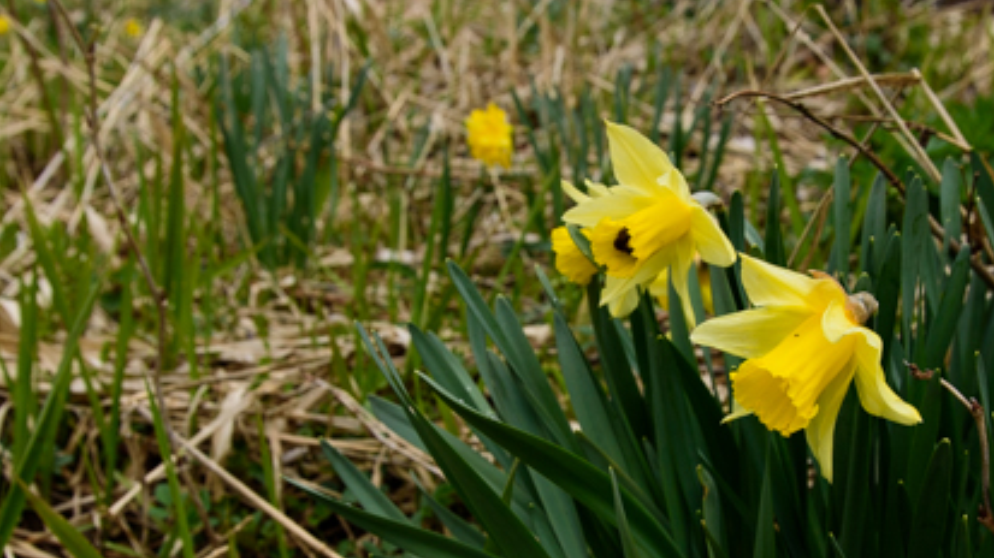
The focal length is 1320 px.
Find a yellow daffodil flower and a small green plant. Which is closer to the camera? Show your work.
Yellow daffodil flower: at (802, 357), depth ~ 35.6 cm
Small green plant: at (280, 152), depth ~ 101.8 cm
Comparison: 35.6 < 101.8
Answer: yellow daffodil flower
